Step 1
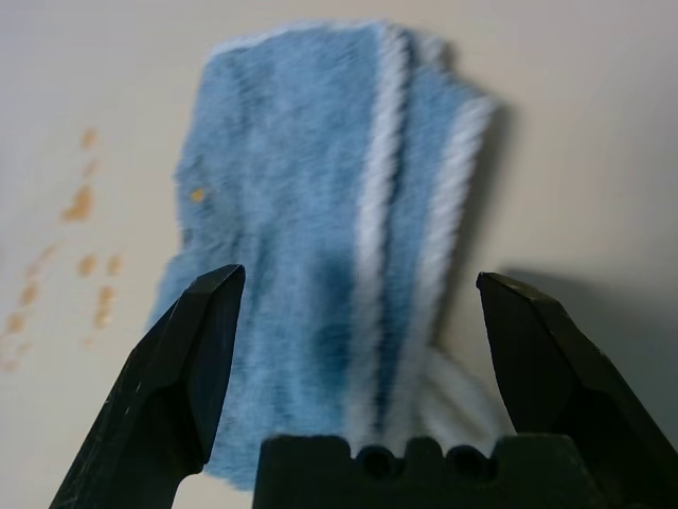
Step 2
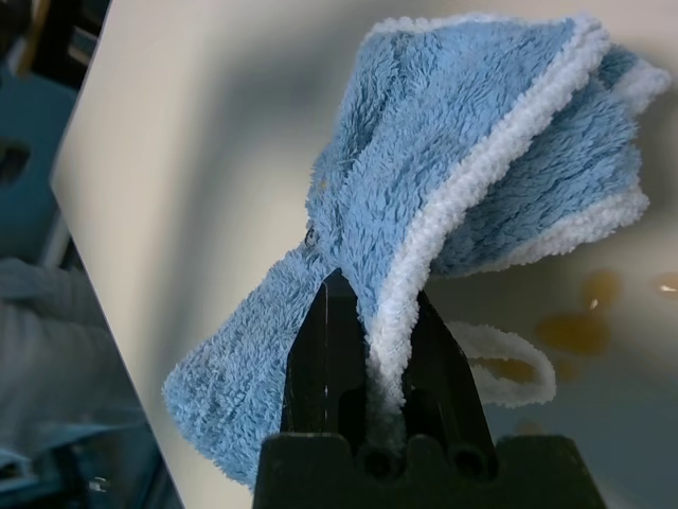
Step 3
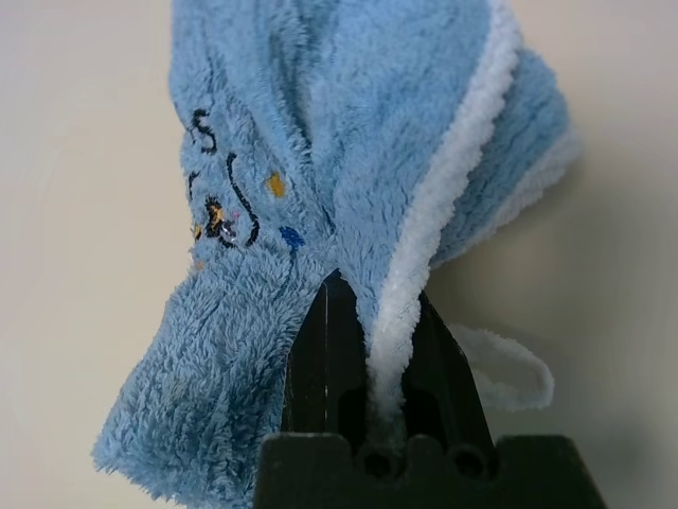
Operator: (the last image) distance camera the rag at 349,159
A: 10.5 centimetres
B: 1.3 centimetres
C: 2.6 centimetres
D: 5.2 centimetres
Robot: A
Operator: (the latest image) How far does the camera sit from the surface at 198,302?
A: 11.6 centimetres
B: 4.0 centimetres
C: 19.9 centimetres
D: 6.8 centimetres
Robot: A
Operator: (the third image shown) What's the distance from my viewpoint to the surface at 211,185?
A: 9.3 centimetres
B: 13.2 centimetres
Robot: B
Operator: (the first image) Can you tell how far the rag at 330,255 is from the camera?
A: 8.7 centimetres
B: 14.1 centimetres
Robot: B
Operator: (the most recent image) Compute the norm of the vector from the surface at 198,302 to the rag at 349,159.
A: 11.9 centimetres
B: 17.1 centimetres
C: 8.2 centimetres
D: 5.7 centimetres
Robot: D
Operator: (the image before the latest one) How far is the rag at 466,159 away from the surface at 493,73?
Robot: 2.3 centimetres
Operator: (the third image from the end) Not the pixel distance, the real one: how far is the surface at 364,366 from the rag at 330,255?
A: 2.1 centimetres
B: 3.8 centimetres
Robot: B
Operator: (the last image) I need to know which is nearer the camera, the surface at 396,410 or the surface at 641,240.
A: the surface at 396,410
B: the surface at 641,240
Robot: A
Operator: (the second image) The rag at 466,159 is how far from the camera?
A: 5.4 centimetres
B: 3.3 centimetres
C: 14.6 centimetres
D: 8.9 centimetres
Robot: D
